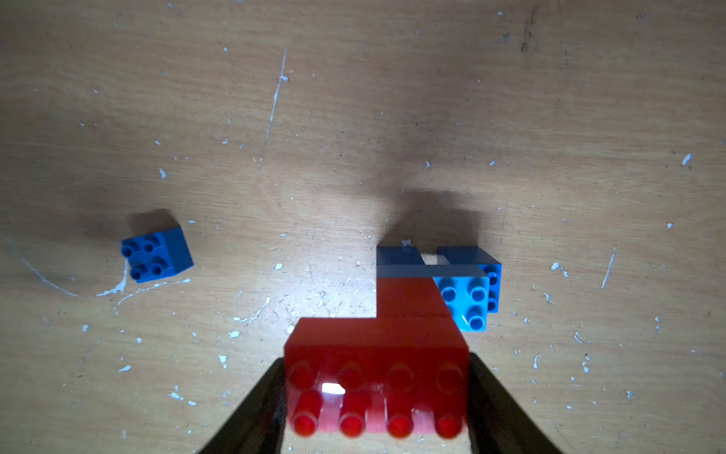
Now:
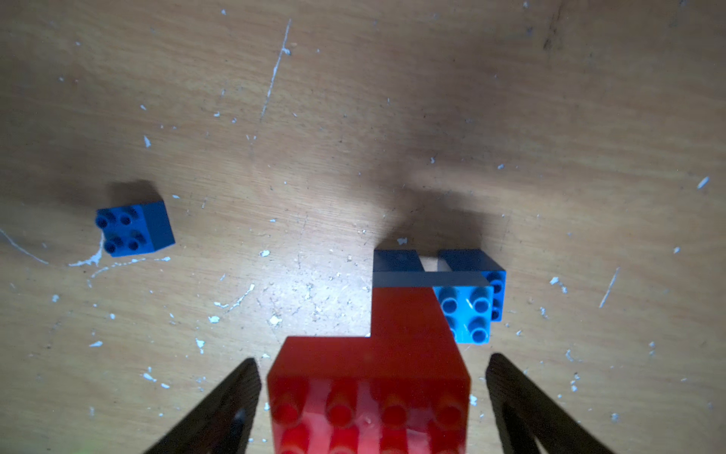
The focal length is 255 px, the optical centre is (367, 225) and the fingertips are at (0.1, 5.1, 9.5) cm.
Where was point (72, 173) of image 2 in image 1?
[95, 209]
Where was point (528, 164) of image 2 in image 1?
[518, 158]
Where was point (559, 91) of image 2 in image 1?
[539, 88]
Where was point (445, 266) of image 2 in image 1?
[444, 261]
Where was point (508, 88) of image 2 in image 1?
[492, 90]
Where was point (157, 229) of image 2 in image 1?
[177, 253]
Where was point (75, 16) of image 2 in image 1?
[92, 67]
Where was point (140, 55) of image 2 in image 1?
[152, 96]
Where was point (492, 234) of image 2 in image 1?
[491, 227]
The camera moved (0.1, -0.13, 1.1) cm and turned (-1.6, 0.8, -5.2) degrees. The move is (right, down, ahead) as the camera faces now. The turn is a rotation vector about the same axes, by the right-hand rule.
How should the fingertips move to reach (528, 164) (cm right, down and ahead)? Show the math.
Same point in image 1: (518, 158)
Lens distortion: small
Corrected for the turn = (518, 158) rotated by (1.6, -0.8, 5.2) degrees = (520, 165)
Disparity in x = 520 − 528 = -8 px, too small to triangulate
Depth ≈ 17.1 cm
Right of the camera ≈ 10.8 cm
Down from the camera ≈ -3.8 cm
From the fingertips = (right, down, depth) − fingertips = (10.8, -3.8, 17.1) − (0.1, 5.1, 9.5) = (10.7, -8.9, 7.6) cm
Is that point where the fingertips would close? no
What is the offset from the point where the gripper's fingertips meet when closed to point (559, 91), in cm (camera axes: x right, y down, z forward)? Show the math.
Same point in image 1: (539, 88)
Lens distortion: small
Corrected for the turn = (539, 88) rotated by (1.6, -0.8, 5.2) degrees = (548, 96)
Disparity in x = 548 − 559 = -11 px
Pixels from centre = 548 − 367 = 181 px
Depth = (focal length × move right − pixels from centre × move ahead) ÷ disparity = (255 × 0.1 − 181 × 1.1) ÷ (-11) = (25.5 − 199.1) ÷ (-11) = -173.6 ÷ (-11) = 15.8 cm
Right of the camera ≈ 11.9 cm
Down from the camera ≈ -7.7 cm
From the fingertips = (right, down, depth) − fingertips = (11.9, -7.7, 15.8) − (0.1, 5.1, 9.5) = (11.8, -12.8, 6.3) cm
Is that point where the fingertips would close? no
